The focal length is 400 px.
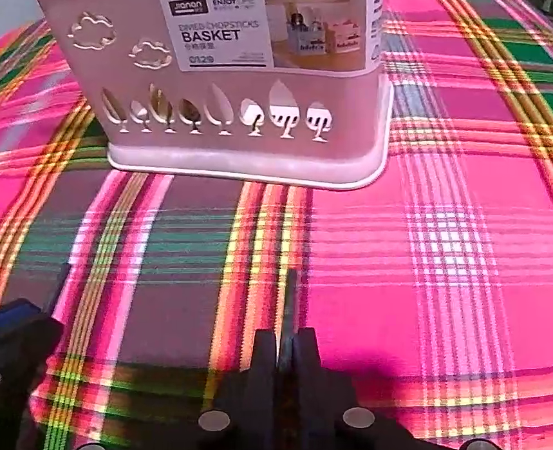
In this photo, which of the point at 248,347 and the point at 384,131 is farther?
the point at 384,131

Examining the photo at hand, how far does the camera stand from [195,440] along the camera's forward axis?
7.0cm

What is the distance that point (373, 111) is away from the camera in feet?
0.484

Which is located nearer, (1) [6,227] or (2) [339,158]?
(2) [339,158]

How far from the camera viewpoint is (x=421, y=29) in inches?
10.13

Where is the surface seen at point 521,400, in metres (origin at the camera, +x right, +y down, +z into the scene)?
(0.079, 0.056, 0.101)

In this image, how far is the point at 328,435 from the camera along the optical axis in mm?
73

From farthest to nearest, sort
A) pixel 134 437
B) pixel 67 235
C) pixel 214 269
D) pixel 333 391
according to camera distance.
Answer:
pixel 67 235
pixel 214 269
pixel 134 437
pixel 333 391

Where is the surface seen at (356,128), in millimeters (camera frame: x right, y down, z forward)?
(31, -38, 149)

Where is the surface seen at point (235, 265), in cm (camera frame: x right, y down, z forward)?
(-1.6, 1.5, 14.8)

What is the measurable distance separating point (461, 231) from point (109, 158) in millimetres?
179

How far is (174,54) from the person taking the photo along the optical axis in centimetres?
13.8

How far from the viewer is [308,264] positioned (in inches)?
5.69

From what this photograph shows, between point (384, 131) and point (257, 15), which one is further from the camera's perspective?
point (384, 131)

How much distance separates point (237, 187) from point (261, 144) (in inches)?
0.89

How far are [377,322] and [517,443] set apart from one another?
0.064 m

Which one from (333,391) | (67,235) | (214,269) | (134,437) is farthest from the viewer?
(67,235)

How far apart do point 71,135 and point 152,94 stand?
0.104 metres

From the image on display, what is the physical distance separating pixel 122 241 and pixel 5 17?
46.80 inches

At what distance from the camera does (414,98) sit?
7.94 inches

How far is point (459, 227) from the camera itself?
0.476ft

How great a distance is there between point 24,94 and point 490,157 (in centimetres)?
35.9

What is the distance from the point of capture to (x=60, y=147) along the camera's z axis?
221 millimetres
